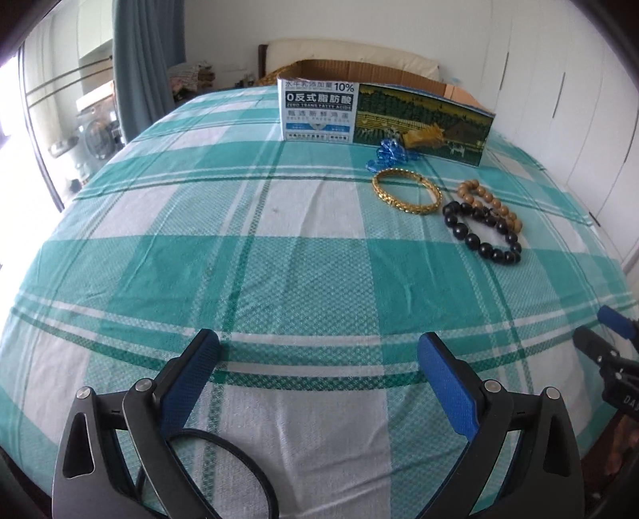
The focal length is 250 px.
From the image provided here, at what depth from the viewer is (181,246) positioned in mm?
154

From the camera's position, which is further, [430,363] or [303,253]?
[303,253]

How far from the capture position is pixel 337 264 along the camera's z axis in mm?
149

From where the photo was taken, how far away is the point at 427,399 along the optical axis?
0.318 feet

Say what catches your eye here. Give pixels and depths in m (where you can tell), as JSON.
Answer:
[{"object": "open printed cardboard box", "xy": [383, 116], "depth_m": 0.241}, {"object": "checked bed sheet", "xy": [280, 256], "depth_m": 0.150}, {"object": "gold chain bracelet", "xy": [407, 191]}, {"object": "brown bead bracelet", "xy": [485, 198]}, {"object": "black bead bracelet", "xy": [481, 232]}]

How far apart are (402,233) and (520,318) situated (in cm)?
10.9

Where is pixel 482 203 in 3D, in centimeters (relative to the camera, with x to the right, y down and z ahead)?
(17.3, -6.4, 21.1)

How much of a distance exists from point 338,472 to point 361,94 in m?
0.313

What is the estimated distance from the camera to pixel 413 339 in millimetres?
119

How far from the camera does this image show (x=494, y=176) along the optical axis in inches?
10.42

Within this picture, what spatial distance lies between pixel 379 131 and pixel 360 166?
2.67 inches

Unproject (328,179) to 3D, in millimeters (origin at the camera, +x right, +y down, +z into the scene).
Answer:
(10, -77, 215)

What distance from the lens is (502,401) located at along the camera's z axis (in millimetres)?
53

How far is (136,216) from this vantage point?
6.90 inches

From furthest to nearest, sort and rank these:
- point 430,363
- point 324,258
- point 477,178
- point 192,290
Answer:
point 477,178 → point 324,258 → point 192,290 → point 430,363

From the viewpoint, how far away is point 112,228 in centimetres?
16.5

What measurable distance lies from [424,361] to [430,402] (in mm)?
22
